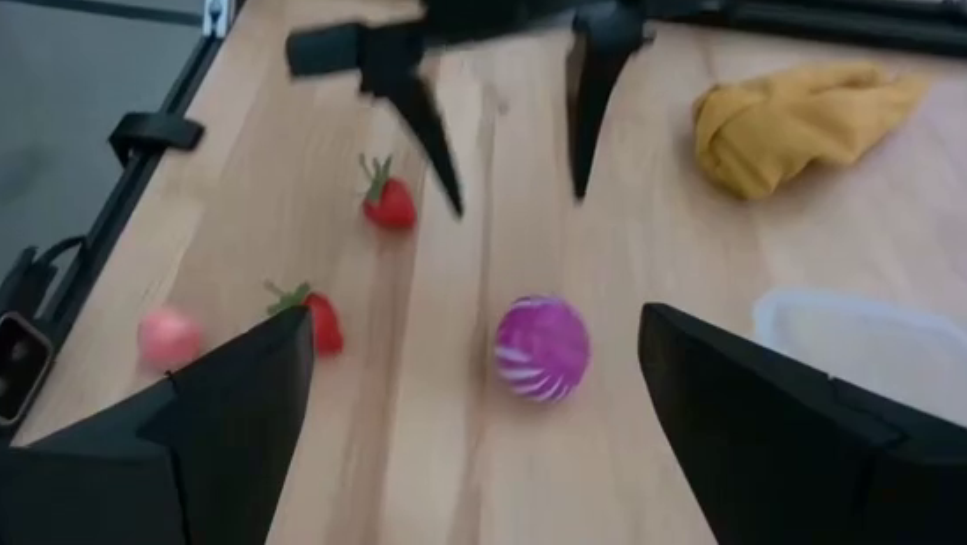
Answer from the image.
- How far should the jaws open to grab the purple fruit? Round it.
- approx. 5 cm
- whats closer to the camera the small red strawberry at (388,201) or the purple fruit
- the purple fruit
